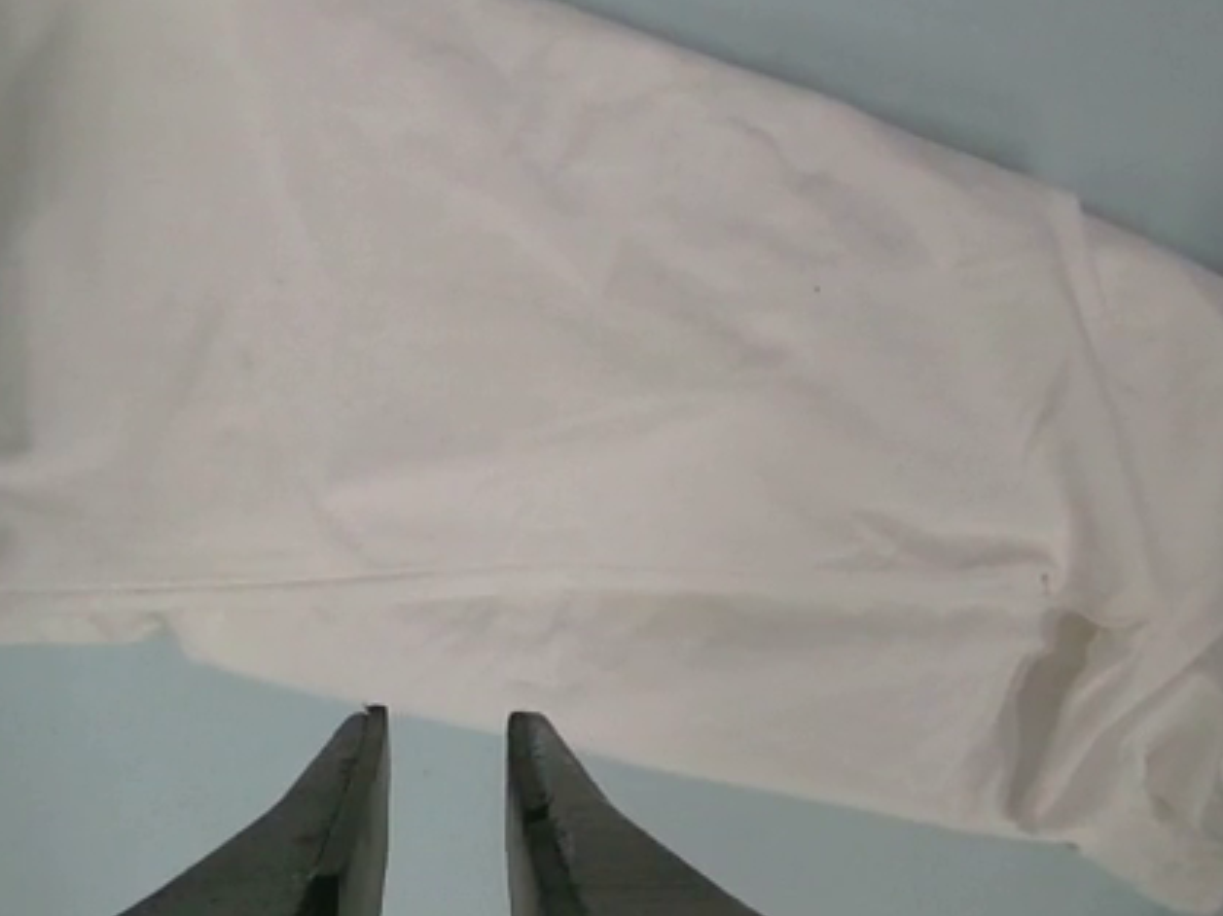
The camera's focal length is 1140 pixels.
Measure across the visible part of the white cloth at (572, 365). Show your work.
True size: about 18.3 cm
Endpoints: (504, 713), (638, 37)
Size in the image = sqrt((638 - 504)^2 + (713 - 37)^2) = 689 px
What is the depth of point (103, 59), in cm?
21.1
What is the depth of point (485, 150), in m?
0.259
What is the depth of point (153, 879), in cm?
31.2
